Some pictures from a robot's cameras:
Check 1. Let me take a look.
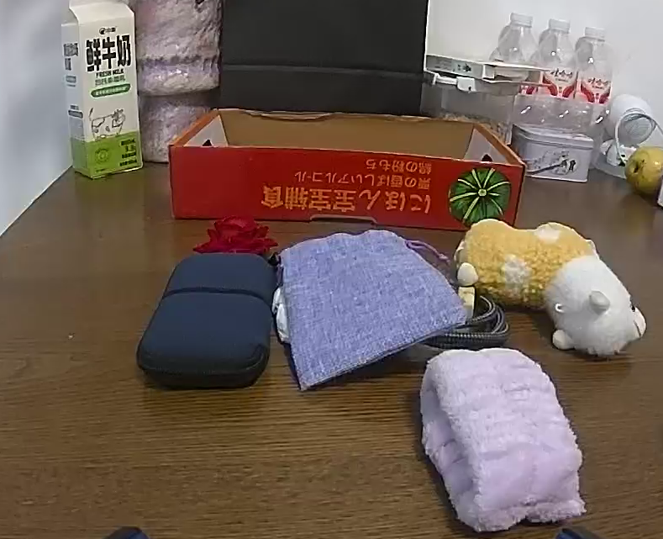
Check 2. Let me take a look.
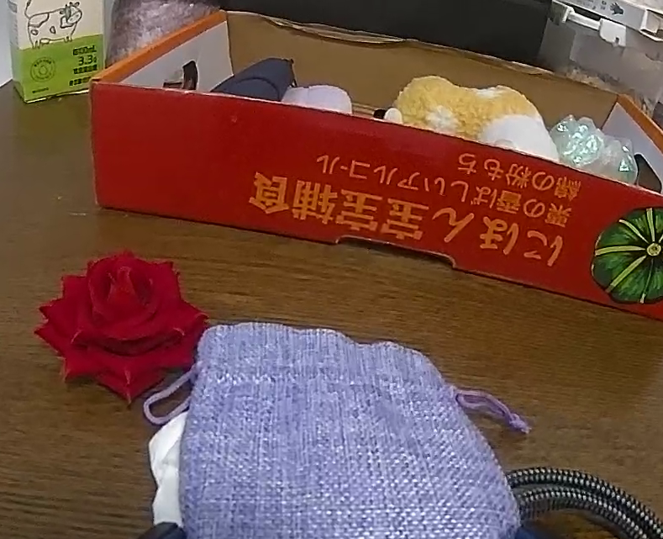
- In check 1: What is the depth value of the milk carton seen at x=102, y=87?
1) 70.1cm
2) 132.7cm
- 1) 70.1cm
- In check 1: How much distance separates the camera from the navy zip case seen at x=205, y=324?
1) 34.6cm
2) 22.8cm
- 1) 34.6cm
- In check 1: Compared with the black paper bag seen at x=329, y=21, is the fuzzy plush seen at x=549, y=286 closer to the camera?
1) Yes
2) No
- 1) Yes
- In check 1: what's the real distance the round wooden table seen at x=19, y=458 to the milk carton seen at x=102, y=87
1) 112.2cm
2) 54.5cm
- 2) 54.5cm
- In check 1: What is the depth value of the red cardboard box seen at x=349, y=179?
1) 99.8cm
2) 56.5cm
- 2) 56.5cm
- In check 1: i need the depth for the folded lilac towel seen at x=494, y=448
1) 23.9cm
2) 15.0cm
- 1) 23.9cm
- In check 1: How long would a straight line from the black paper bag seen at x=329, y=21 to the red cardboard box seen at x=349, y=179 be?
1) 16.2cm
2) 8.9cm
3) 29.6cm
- 3) 29.6cm
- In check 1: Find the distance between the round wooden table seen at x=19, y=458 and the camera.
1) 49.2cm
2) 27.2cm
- 2) 27.2cm
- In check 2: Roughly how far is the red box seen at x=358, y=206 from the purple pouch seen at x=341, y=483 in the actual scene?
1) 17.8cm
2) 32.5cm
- 1) 17.8cm
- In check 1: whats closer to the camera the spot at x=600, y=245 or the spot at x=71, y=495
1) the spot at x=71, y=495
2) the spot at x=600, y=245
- 1) the spot at x=71, y=495
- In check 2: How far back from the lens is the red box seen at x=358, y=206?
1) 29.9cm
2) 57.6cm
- 1) 29.9cm
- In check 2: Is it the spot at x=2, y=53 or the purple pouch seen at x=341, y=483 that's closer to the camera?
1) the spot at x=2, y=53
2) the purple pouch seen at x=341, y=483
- 2) the purple pouch seen at x=341, y=483
